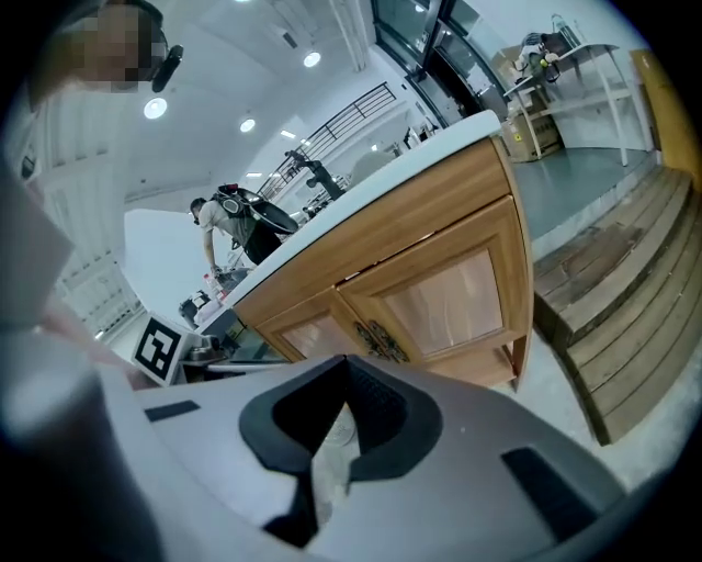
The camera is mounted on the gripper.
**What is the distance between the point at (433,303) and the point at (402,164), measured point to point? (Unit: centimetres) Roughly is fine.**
21 cm

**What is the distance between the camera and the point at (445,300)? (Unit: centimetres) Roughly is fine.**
24 cm

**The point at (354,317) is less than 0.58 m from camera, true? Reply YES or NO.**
YES

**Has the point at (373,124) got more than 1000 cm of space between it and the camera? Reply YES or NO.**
NO

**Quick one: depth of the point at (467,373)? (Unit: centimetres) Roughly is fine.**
45 cm

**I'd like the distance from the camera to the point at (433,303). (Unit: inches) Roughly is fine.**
10 in

